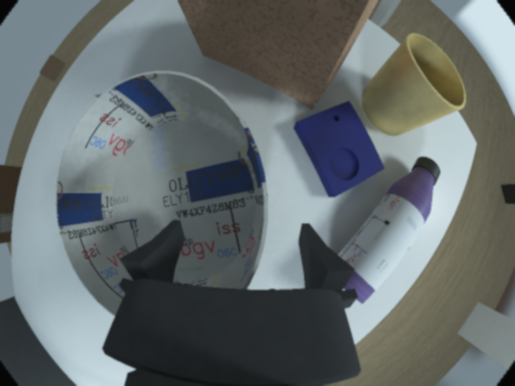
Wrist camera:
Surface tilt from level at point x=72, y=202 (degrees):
88
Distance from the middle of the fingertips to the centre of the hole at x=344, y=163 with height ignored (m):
0.10
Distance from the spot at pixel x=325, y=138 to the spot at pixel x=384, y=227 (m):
0.09
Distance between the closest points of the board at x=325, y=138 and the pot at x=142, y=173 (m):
0.05
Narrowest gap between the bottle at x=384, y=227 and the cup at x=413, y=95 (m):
0.03
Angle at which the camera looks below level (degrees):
88
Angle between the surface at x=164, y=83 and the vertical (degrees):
1
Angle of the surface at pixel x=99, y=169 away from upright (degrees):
9
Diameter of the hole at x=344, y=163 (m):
0.03
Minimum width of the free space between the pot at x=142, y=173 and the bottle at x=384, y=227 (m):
0.06
